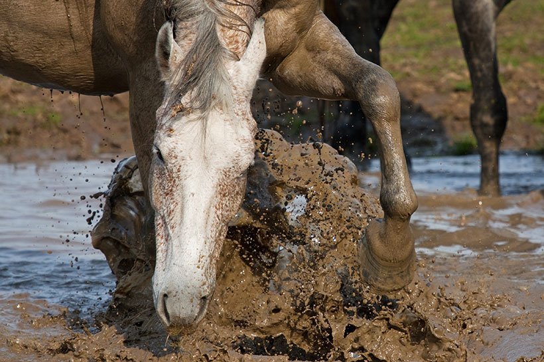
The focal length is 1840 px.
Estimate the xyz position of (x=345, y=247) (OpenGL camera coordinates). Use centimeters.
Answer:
(35, -31, -874)

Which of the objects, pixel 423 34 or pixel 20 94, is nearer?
pixel 20 94

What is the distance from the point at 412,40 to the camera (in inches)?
1018

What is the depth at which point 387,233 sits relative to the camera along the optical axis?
24.4ft

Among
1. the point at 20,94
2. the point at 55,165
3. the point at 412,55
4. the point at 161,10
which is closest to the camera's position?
the point at 161,10

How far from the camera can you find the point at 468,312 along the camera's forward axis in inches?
327

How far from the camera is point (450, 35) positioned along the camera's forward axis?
26.2 m

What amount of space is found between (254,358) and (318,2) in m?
1.98

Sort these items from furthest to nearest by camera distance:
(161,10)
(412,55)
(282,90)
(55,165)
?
(412,55), (55,165), (282,90), (161,10)

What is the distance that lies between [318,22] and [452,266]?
2.72 m

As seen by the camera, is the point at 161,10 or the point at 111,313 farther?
the point at 111,313

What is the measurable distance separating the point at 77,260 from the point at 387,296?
3.79 m

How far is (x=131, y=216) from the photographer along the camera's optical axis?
9727 millimetres

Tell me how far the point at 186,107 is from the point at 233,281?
2.74 metres

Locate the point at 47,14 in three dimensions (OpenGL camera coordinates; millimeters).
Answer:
(-1063, 789, -8734)

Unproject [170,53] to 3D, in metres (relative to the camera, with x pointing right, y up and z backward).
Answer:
(-0.36, 0.45, -6.54)

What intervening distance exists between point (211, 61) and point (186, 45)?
26cm

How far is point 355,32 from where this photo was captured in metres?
16.4

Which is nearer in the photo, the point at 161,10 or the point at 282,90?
the point at 161,10

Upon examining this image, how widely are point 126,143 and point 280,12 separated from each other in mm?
10777

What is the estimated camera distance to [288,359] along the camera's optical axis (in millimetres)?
7906

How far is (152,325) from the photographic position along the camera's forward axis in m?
8.31

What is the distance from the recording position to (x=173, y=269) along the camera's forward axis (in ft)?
19.9
